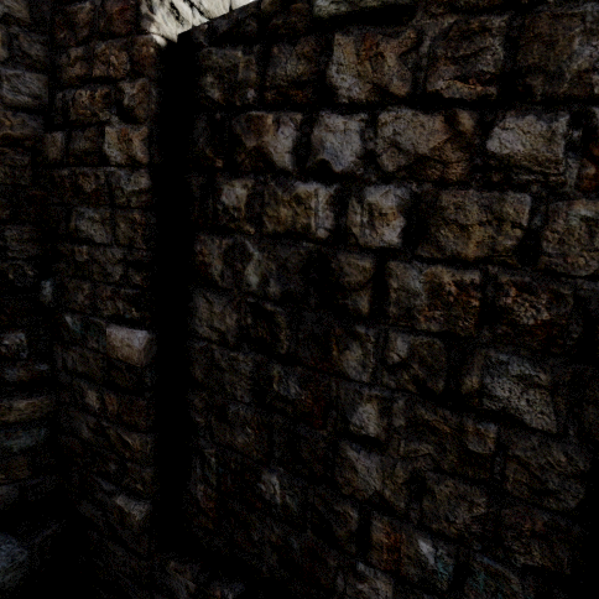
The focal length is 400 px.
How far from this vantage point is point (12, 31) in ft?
10.2

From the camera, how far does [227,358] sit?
339cm

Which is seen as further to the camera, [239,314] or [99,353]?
[99,353]

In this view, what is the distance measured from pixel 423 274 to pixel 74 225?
9.87 ft

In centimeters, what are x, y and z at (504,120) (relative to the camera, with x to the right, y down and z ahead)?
(116, -103, 221)

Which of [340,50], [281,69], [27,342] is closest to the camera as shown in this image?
[340,50]

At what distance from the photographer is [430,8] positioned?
226 cm

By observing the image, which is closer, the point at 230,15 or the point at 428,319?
the point at 428,319

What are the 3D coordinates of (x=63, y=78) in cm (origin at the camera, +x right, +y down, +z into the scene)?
(-204, -191, 323)

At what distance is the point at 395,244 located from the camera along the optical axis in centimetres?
260

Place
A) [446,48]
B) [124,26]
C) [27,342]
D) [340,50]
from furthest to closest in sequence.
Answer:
[27,342], [124,26], [340,50], [446,48]

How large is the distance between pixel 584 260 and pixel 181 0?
3.41 meters

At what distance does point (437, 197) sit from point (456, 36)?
36.6 inches

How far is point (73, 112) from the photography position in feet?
10.6

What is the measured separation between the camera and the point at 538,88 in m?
2.12

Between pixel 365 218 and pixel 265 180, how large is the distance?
82 cm

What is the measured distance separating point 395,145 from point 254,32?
1.37 m

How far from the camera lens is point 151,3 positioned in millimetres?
2764

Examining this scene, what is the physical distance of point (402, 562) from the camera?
10.1 ft

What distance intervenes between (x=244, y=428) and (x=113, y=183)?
2335mm

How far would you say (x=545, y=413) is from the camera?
2.45 metres

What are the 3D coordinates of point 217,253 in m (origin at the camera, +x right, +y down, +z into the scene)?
(-0.68, -0.39, 3.21)

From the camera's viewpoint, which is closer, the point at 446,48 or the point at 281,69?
the point at 446,48
